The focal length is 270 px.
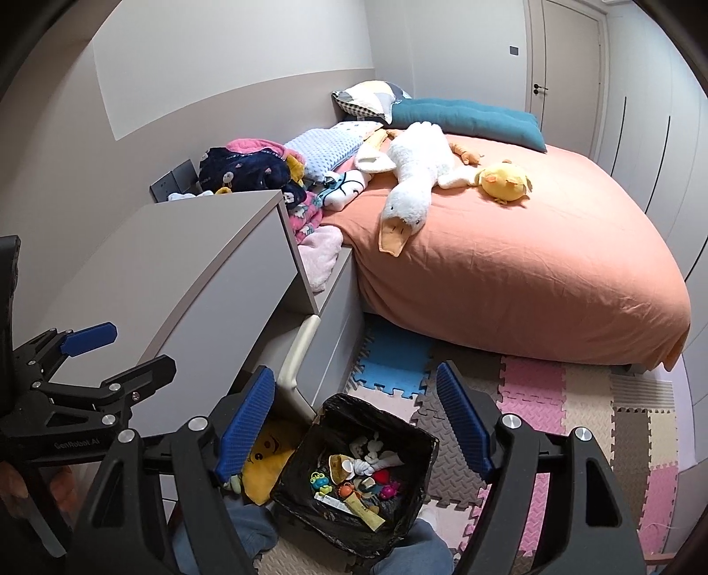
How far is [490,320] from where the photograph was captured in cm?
81.6

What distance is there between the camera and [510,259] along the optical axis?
68.7 cm

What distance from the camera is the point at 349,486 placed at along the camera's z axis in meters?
0.68

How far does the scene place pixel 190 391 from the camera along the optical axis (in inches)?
11.42

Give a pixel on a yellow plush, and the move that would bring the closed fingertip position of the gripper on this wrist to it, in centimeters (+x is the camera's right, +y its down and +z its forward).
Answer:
(266, 460), offset (-27.8, 46.7, 57.7)

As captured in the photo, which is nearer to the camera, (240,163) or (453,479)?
(240,163)

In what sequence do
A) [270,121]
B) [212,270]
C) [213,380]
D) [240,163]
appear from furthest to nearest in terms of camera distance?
[270,121] > [240,163] > [213,380] > [212,270]

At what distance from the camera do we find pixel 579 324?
26.83 inches

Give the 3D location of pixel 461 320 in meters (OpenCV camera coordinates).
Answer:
(0.355, 0.072, 0.856)

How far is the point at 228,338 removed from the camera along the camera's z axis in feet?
1.18

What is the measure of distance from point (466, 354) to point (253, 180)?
0.93 meters

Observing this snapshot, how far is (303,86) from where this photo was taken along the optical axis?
1094mm

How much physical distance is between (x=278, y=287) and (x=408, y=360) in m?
0.68

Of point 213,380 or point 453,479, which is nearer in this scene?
point 213,380

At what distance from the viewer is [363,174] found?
93.3 cm

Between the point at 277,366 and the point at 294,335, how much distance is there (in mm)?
85

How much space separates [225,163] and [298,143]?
418 mm

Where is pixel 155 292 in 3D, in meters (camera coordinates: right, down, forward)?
(-0.255, -0.008, 0.280)
